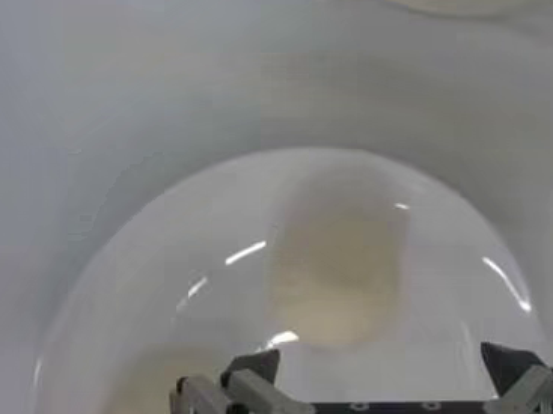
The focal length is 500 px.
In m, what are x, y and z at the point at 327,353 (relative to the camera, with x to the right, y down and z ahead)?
(0.033, 0.092, 0.308)

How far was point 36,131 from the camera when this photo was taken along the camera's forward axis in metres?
0.301

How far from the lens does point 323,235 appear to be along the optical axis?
0.306 m

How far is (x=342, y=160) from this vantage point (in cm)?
29.4

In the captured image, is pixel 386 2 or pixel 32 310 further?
pixel 386 2

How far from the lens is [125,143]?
305 mm

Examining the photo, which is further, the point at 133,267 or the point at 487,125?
the point at 487,125

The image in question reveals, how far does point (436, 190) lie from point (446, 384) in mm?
132

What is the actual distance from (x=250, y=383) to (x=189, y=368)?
5.47 inches

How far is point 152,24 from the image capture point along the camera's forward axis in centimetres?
31.1

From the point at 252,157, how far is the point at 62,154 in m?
0.106

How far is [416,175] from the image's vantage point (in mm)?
299

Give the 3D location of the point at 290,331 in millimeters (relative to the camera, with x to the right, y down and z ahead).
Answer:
(9, 77, 306)

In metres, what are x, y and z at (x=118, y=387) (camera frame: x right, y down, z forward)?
(-0.088, 0.102, 0.291)

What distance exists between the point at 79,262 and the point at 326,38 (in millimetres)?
200

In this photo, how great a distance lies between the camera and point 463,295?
0.314 m

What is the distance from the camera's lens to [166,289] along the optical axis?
29.3 cm

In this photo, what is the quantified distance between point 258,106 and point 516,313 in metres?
0.216

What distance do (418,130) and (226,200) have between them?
13.6 centimetres

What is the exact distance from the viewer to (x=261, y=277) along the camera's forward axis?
30.4 cm

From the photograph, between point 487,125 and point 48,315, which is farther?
point 487,125
